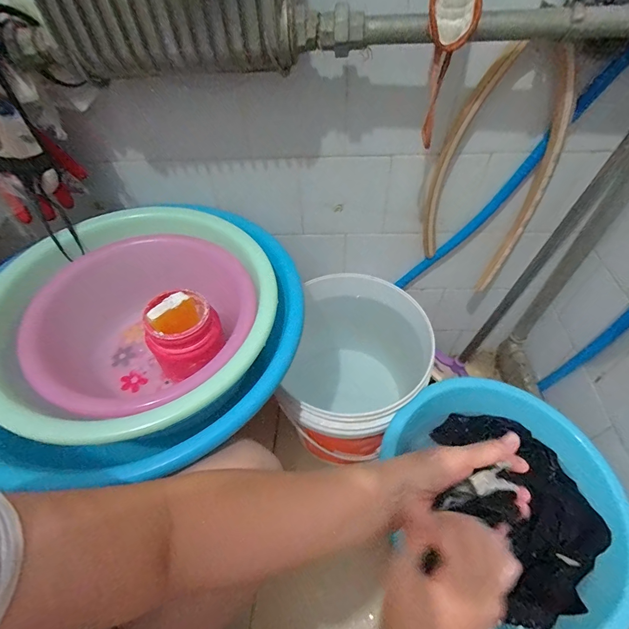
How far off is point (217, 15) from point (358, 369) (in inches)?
26.53

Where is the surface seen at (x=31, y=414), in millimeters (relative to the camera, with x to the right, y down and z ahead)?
(-291, 103, 356)

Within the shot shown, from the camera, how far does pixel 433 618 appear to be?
9.00 inches

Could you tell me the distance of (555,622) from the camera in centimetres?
41.4

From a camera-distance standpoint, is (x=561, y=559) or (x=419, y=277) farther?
(x=419, y=277)

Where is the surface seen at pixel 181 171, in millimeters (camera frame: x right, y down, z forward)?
(-228, -245, 594)

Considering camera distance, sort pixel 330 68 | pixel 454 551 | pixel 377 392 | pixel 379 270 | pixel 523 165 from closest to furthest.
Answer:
1. pixel 454 551
2. pixel 330 68
3. pixel 523 165
4. pixel 379 270
5. pixel 377 392

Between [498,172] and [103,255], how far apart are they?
62.8 centimetres

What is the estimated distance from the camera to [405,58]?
444mm

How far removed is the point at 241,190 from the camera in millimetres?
611

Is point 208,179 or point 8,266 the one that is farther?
point 208,179

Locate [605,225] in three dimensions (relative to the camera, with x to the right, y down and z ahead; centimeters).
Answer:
(46.1, -14.0, 54.6)

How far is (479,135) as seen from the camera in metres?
0.514

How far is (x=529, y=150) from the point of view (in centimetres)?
52.5

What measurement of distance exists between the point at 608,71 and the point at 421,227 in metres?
0.304

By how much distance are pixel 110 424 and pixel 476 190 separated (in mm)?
625

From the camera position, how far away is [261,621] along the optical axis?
682 millimetres

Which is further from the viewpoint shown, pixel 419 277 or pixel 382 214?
pixel 419 277

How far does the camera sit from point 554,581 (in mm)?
448

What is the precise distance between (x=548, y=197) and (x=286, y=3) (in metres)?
0.506

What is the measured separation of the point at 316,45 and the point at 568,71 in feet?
1.011

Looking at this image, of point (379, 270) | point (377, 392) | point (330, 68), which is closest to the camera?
point (330, 68)

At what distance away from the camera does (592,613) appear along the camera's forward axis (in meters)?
0.413
